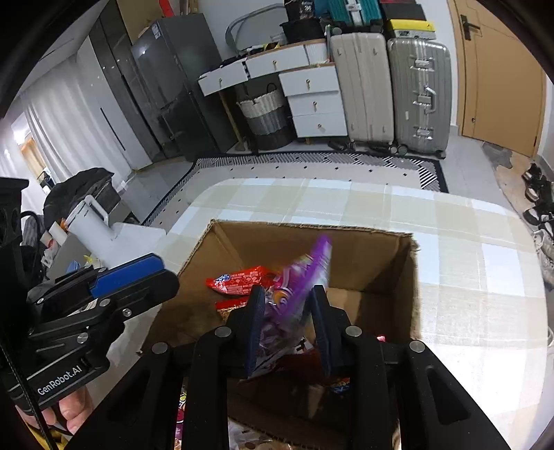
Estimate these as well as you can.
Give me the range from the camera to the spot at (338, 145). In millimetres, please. 1348 millimetres.
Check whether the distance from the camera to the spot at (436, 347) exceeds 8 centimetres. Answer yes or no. Yes.
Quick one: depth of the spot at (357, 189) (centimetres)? 33.8 centimetres.
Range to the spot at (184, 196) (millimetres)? 1559 millimetres.
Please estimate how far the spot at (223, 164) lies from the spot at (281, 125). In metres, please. 0.595 metres.
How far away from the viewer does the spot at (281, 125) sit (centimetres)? 146.1 centimetres.
